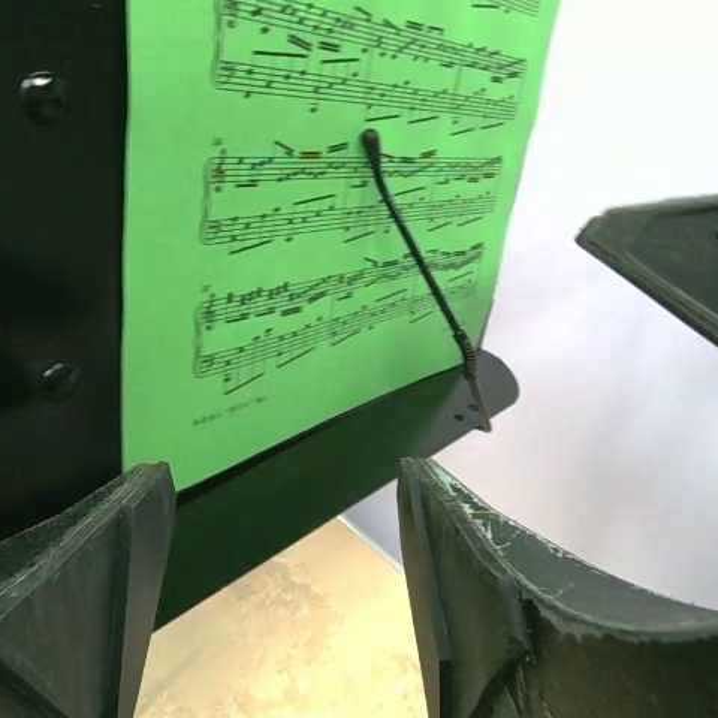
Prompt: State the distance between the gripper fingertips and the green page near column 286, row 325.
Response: approximately 0.071 metres

